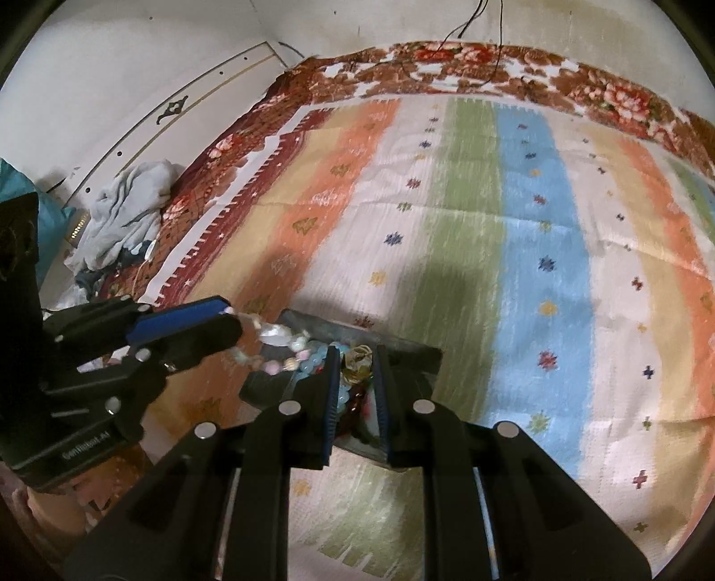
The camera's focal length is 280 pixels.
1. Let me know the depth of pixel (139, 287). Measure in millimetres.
The camera sees pixel (139, 287) at a depth of 402 mm.
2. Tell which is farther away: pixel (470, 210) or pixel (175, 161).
Given pixel (470, 210) and pixel (175, 161), the farther one from the lens is pixel (175, 161).
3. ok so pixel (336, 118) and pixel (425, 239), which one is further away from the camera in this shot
In terms of distance to the camera, between pixel (336, 118) and pixel (425, 239) the larger belongs to pixel (336, 118).
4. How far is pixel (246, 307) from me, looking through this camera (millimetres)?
The camera is separated from pixel (246, 307) by 326 mm.
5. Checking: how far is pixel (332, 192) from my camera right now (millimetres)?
Looking through the camera, pixel (332, 192) is about 414 mm away.
